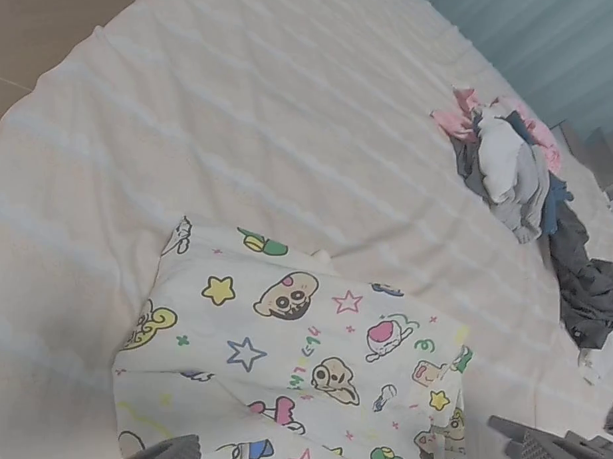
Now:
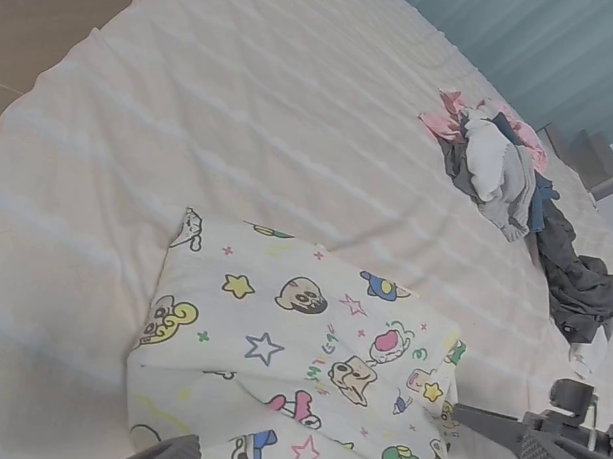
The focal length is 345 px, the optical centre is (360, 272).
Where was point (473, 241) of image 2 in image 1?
[484, 244]
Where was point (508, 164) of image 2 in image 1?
[521, 164]
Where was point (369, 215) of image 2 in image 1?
[376, 218]
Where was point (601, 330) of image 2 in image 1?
[612, 335]
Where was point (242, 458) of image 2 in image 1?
out of view
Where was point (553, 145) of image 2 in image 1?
[568, 142]
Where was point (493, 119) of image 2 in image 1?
[507, 117]
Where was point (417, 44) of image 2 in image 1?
[430, 39]
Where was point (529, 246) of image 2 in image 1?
[541, 248]
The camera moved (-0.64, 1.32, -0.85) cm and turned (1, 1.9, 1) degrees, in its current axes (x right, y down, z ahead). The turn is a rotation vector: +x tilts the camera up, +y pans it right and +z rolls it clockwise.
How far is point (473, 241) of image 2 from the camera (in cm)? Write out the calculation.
Same point in image 1: (484, 244)
Lens distortion: small
Corrected for the turn = (484, 244) rotated by (-1, -1.9, -1) degrees = (471, 248)
Disparity in y = 248 - 241 = 7 px, too small to triangulate
Depth by eye ≈ 59.5 cm
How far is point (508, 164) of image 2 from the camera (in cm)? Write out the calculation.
Same point in image 1: (521, 164)
Lens distortion: too large to triangulate
Depth by eye ≈ 62.4 cm
